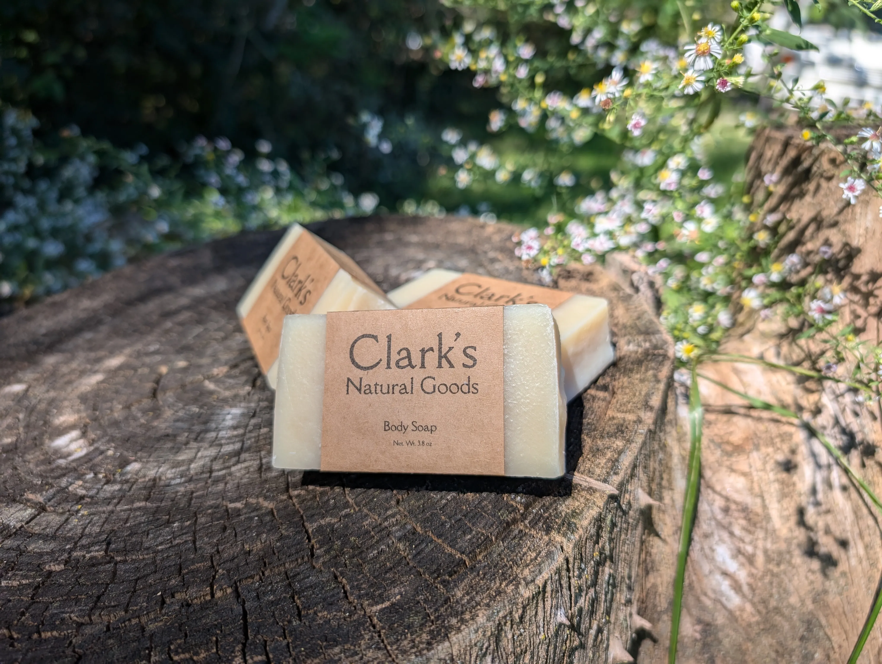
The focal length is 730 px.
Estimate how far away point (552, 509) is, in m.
0.22
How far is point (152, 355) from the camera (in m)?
0.32
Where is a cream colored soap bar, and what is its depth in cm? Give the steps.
Position in the image: (519, 394)
Edge pixels: (278, 394), (561, 394)
Size in the image = 561 - 278 = 283 px
Physical size ≈ 8.7 cm
Depth = focal length × physical size / size in the image = 730 × 8.7 / 283 = 22.4 cm
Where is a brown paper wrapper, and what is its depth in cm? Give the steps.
Position in the image: (414, 391)
Edge pixels: (325, 399), (503, 384)
Size in the image = √((503 - 325)² + (399 - 384)²) = 179 px
Physical size ≈ 5.6 cm
Depth = focal length × physical size / size in the image = 730 × 5.6 / 179 = 22.8 cm
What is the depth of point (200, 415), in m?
0.28
